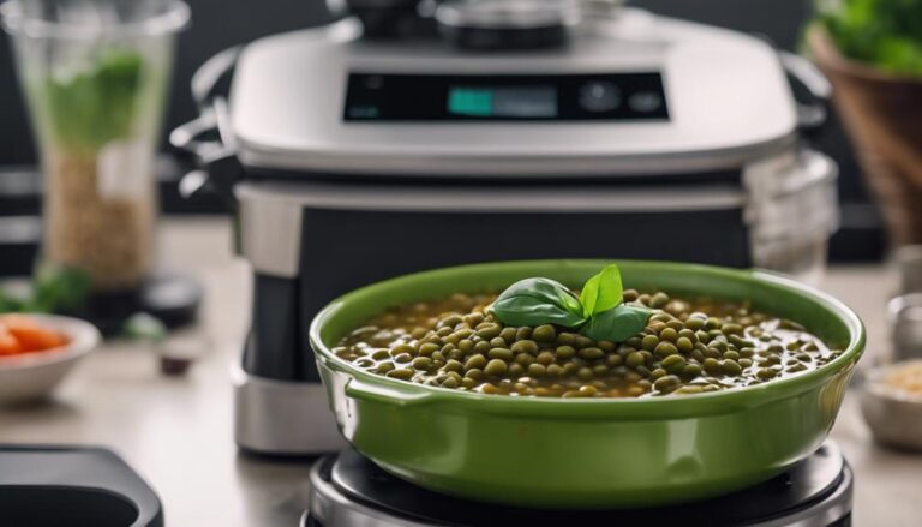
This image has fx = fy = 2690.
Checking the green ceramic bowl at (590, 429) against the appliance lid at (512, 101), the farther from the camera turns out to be the appliance lid.
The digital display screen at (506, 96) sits 54 in from the camera.
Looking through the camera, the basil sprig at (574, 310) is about 45 in away.
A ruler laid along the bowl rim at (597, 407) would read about 9 in.
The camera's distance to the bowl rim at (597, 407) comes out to 43 in.
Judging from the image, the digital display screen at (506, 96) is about 6 in long.
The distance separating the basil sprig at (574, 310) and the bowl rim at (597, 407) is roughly 3 in.
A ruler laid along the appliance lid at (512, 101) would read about 11 in.
